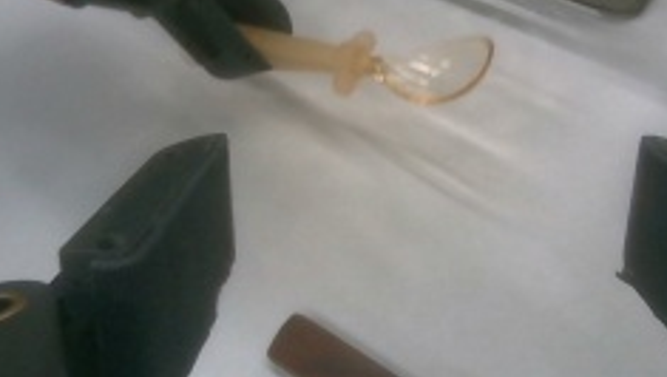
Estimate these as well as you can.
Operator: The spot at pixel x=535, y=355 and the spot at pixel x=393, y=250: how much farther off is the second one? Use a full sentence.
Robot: Taking the spot at pixel x=535, y=355 as the reference, the spot at pixel x=393, y=250 is farther away by 3.0 cm.
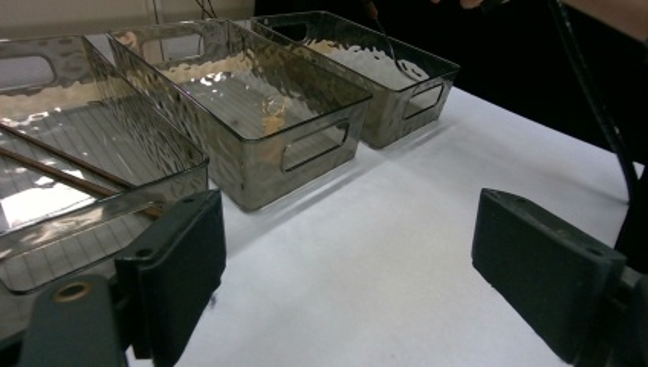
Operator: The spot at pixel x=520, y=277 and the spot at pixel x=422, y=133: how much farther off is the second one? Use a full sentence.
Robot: Taking the spot at pixel x=520, y=277 as the reference, the spot at pixel x=422, y=133 is farther away by 35.9 cm.
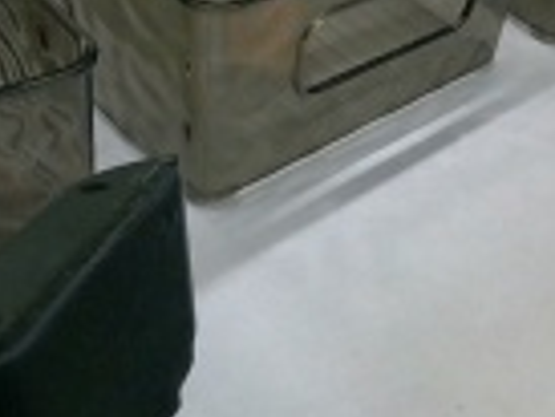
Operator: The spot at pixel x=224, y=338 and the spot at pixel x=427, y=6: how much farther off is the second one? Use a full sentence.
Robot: Taking the spot at pixel x=224, y=338 as the reference, the spot at pixel x=427, y=6 is farther away by 12.1 cm.
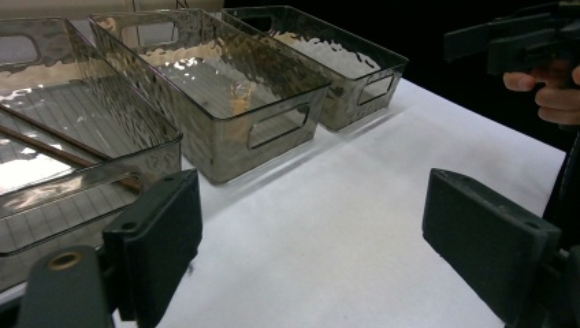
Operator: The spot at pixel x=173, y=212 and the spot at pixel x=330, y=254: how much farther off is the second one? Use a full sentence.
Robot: Taking the spot at pixel x=173, y=212 as the reference, the spot at pixel x=330, y=254 is farther away by 17.7 cm.
